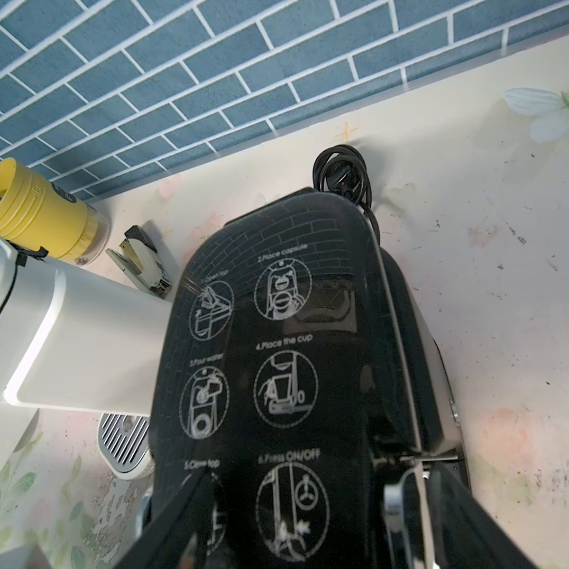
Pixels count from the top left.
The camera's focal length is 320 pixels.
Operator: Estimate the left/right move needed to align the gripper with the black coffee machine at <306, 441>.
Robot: 0.2 centimeters left.
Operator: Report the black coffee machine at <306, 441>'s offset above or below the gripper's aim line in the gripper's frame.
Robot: 1.5 centimeters up.
